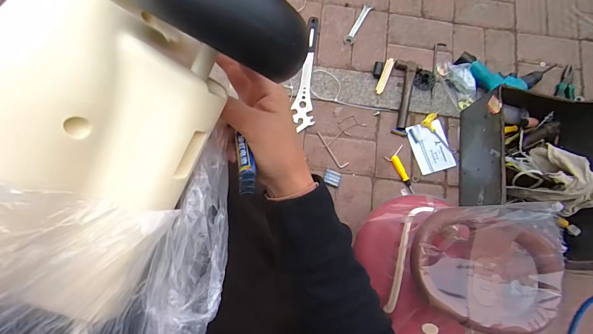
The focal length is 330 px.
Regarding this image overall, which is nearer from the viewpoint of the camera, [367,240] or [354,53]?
[367,240]

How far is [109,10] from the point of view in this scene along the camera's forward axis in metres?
0.19

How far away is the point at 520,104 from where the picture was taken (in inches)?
30.89

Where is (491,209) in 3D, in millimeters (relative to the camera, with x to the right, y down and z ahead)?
(277, 61, 468)

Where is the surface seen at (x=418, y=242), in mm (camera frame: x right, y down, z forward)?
(186, 115, 502)

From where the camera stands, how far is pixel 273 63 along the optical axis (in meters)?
0.20

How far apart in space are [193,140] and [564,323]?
0.94 metres

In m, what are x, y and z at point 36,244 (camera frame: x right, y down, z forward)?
(-0.126, 0.037, 0.159)

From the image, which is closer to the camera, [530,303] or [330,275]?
[330,275]

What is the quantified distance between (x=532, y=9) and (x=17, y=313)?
1.23 meters

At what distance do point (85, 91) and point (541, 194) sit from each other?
32.95 inches

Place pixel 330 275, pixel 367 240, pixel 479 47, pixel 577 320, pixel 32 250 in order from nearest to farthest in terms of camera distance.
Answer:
pixel 32 250, pixel 330 275, pixel 367 240, pixel 577 320, pixel 479 47

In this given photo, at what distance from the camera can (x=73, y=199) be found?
157mm

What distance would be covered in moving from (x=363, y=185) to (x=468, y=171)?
0.27m

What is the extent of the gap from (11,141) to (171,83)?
8.7cm

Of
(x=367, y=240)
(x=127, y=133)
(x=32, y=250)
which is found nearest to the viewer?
(x=32, y=250)

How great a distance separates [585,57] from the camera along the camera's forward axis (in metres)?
0.88

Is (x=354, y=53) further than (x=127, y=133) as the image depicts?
Yes

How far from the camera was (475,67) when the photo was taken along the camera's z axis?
33.79 inches

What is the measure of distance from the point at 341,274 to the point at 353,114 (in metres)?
0.63

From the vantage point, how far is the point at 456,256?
0.52 m

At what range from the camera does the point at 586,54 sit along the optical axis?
0.88 metres

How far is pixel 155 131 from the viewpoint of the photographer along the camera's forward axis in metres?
0.21
